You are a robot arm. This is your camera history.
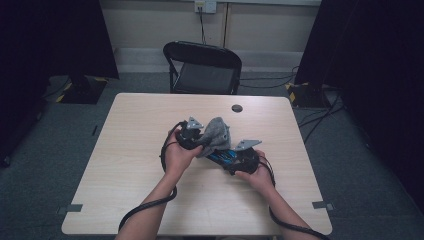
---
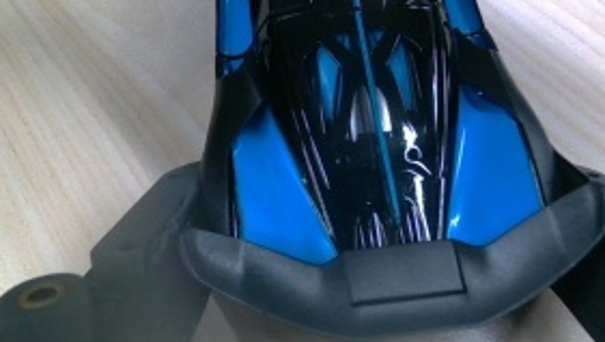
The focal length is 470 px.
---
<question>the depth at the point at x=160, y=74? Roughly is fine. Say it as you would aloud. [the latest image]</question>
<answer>One hundred thirty-four millimetres.</answer>
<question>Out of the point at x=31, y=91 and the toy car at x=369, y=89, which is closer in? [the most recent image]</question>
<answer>The toy car at x=369, y=89.</answer>
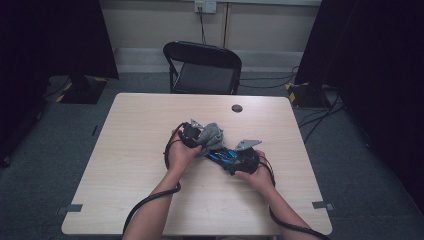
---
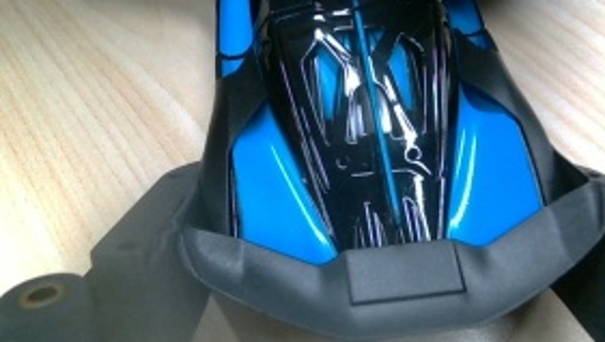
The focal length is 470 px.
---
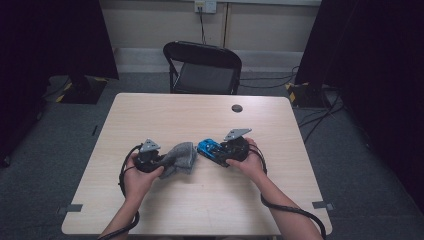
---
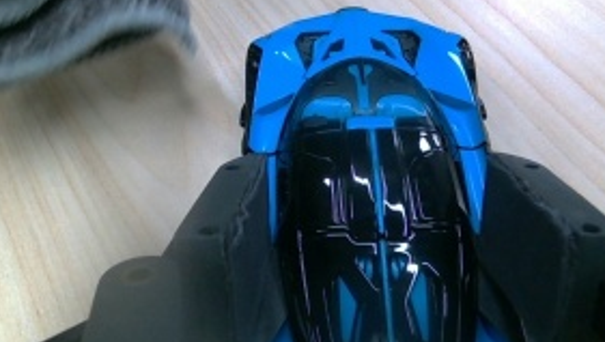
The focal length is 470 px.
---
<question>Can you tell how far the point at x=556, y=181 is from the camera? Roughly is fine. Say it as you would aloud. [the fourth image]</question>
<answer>Sixty-nine millimetres.</answer>
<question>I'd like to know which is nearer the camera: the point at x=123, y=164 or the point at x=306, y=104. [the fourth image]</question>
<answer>The point at x=306, y=104.</answer>
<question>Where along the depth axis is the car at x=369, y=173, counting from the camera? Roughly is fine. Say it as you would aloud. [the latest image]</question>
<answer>Eighty-eight millimetres.</answer>
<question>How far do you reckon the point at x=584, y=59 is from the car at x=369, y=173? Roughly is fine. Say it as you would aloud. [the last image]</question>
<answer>One hundred twenty millimetres.</answer>
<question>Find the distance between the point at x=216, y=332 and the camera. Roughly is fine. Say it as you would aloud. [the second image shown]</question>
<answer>Ninety-nine millimetres.</answer>
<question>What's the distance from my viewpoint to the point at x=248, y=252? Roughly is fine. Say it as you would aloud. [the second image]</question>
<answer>Sixty-two millimetres.</answer>
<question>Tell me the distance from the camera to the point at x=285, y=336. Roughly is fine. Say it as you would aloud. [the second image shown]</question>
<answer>Ninety-seven millimetres.</answer>
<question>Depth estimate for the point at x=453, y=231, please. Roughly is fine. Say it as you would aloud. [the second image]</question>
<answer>Seventy-five millimetres.</answer>
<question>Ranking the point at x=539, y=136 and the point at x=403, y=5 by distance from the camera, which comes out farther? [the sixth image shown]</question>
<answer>The point at x=403, y=5.</answer>
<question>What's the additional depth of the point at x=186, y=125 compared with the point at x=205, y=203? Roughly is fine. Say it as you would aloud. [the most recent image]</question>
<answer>Seventy-six millimetres.</answer>
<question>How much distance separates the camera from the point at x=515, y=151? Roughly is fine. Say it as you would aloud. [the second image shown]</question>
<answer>Seventy-three millimetres.</answer>
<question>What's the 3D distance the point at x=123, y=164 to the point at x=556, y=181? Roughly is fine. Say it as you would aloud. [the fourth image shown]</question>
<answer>Ninety-nine millimetres.</answer>
